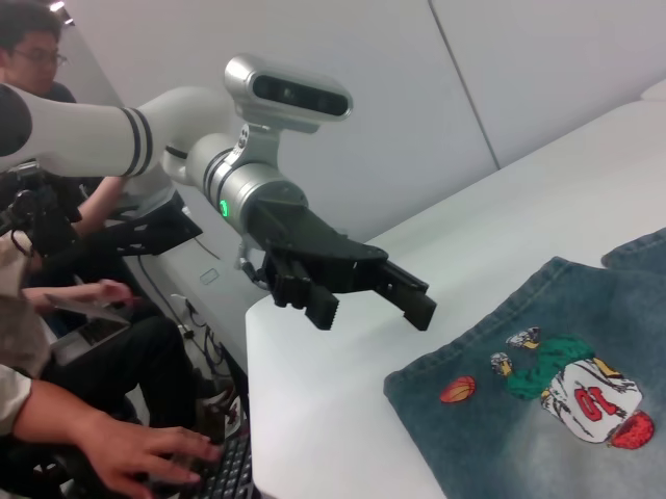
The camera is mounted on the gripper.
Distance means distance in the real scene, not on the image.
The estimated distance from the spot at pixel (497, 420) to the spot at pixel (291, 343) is 314mm.
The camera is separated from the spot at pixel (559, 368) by 409mm.
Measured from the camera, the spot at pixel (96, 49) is 735mm away.
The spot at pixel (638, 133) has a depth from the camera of 728mm.
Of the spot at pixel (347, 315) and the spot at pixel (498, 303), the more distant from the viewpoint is the spot at pixel (347, 315).
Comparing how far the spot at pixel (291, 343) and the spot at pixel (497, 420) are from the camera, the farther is the spot at pixel (291, 343).
